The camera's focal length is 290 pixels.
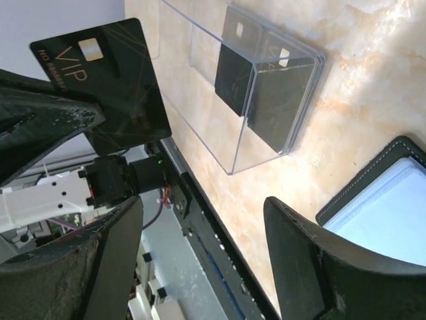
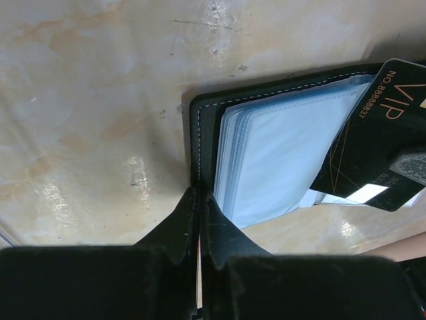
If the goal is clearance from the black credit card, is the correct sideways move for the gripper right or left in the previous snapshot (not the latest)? right
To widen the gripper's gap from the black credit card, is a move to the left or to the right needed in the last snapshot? left
